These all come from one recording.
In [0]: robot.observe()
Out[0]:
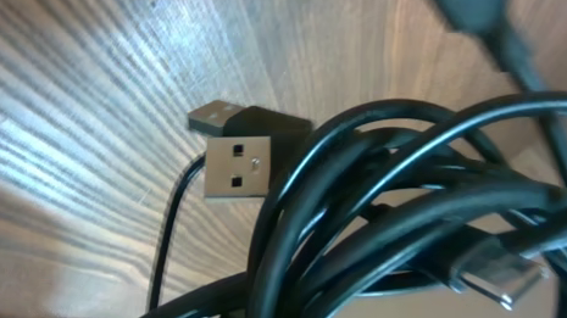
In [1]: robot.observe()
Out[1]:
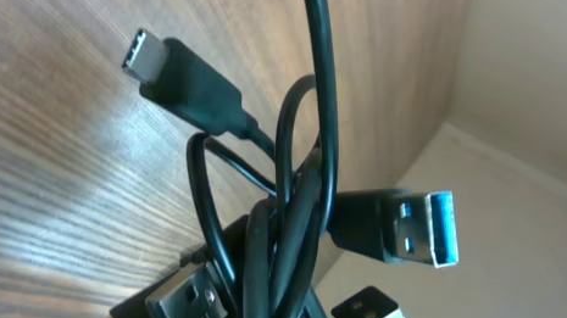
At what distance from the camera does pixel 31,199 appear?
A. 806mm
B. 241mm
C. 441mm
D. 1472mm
B.

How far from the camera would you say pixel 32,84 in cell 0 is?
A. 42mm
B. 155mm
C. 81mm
B.

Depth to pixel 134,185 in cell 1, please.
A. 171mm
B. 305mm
B.

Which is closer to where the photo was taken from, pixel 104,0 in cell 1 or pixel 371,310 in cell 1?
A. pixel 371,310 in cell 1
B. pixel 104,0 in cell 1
B.

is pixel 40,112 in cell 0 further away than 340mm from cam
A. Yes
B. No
B.

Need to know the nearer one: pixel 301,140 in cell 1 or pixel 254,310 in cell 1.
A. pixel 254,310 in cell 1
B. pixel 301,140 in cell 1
A.

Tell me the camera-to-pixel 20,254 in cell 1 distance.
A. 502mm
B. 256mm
B.

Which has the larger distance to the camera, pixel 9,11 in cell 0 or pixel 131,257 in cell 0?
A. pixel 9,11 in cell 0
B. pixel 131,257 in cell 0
B.

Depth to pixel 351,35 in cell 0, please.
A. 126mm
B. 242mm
B.

